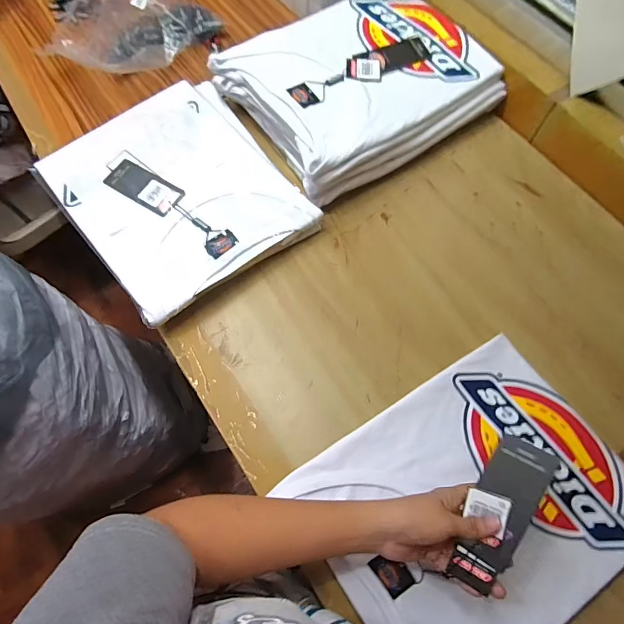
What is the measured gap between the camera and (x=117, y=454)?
85.0 centimetres

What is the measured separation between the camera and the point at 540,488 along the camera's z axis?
33.5 centimetres

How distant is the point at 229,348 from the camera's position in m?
0.497

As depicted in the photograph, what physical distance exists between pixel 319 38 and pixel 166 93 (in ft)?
0.801

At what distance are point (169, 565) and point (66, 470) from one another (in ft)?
2.058

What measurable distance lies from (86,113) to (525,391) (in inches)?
30.73

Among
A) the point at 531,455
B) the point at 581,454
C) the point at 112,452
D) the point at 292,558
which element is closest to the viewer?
the point at 292,558

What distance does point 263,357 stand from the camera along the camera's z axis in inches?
19.42

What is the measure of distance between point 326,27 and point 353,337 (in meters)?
0.480

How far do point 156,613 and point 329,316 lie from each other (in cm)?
37.7

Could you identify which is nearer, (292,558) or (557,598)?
(292,558)

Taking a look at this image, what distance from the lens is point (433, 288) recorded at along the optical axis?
54.8 cm

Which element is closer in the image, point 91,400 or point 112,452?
point 91,400

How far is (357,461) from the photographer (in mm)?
423

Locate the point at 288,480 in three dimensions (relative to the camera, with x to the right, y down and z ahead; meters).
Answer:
(-0.026, 0.180, 0.406)

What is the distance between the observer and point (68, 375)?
2.274 feet

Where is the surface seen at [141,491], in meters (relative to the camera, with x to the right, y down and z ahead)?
(-0.557, 0.587, 1.225)

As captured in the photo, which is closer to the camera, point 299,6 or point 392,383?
point 392,383

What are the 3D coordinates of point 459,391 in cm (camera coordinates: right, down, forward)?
(17.0, 9.6, 46.9)

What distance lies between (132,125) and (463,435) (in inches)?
24.59

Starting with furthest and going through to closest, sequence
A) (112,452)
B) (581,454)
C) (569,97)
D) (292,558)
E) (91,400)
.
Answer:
(112,452)
(91,400)
(569,97)
(581,454)
(292,558)

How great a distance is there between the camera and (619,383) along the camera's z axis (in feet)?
1.630

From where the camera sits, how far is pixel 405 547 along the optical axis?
0.329 m
